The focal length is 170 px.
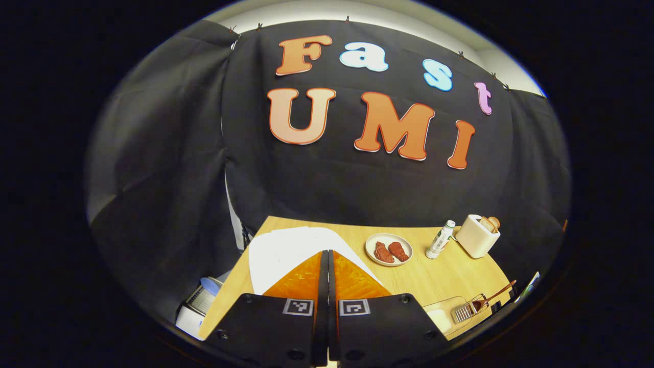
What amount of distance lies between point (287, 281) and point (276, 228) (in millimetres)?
611

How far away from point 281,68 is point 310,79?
0.17 m

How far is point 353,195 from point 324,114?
444 mm

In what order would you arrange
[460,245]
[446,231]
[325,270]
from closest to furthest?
[325,270] → [446,231] → [460,245]

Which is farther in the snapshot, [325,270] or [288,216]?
[288,216]

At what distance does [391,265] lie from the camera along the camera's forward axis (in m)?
0.46

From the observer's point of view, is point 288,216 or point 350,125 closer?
point 350,125

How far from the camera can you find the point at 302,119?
655mm

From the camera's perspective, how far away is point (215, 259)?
2.529 feet

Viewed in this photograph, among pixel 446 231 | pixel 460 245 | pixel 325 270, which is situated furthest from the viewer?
pixel 460 245

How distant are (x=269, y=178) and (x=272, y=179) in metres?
0.03

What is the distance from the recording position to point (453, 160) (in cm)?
66.1

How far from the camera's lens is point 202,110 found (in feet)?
1.67

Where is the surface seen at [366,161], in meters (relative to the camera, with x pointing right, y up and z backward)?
(0.171, 0.121, -0.706)

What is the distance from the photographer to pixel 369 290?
3.09 inches

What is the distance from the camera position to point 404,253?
1.717 ft

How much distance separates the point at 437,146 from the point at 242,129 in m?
0.97

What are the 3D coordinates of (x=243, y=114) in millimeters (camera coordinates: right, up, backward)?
(-419, 400, -664)

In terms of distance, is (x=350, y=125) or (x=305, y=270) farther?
(x=350, y=125)

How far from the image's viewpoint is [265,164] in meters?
0.78

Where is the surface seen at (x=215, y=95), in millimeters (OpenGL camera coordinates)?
(-569, 516, -557)

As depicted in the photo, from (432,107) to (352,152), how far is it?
48.3 centimetres

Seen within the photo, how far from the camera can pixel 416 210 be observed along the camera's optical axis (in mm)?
782
